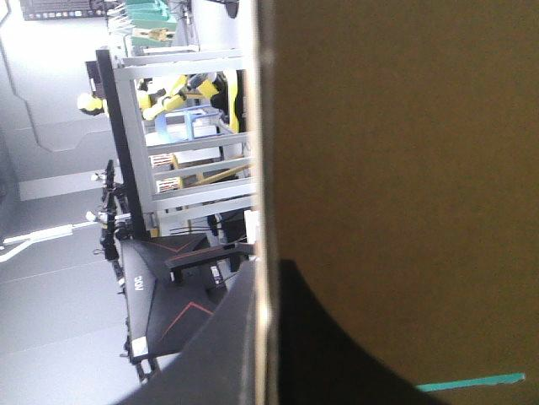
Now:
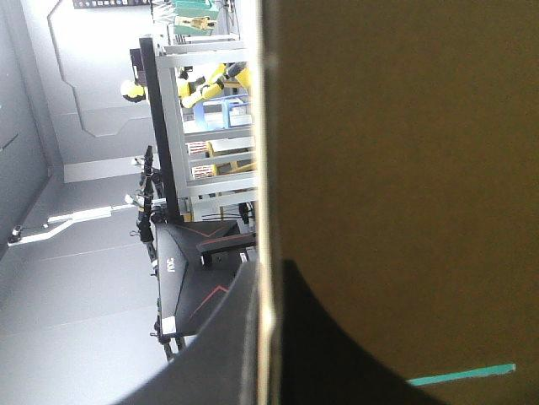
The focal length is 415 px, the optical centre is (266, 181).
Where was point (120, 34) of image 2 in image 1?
[75, 45]
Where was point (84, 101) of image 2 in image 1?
[39, 116]
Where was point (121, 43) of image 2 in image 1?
[76, 55]
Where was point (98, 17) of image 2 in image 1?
[49, 29]
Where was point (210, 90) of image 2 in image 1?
[171, 102]
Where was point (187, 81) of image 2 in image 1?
[147, 93]
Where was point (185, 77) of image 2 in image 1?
[145, 89]
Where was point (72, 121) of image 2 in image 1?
[26, 136]
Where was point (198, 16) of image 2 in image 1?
[156, 28]
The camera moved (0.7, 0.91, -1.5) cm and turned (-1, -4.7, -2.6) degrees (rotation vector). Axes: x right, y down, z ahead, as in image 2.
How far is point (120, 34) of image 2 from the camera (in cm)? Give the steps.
In image 1: (75, 45)
Lens distortion: small
Without the rotation = (75, 45) rotated by (1, 4.7, 2.6) degrees = (120, 34)
Shift in x = 120 - 120 = 0 px, too small to triangulate
Estimated depth ≈ 482.1 cm
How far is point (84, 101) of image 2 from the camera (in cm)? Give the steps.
In image 1: (39, 116)
Lens distortion: small
Without the rotation = (39, 116) rotated by (1, 4.7, 2.6) degrees = (84, 102)
Shift in y = 102 - 101 = 1 px, too small to triangulate
Estimated depth ≈ 501.4 cm
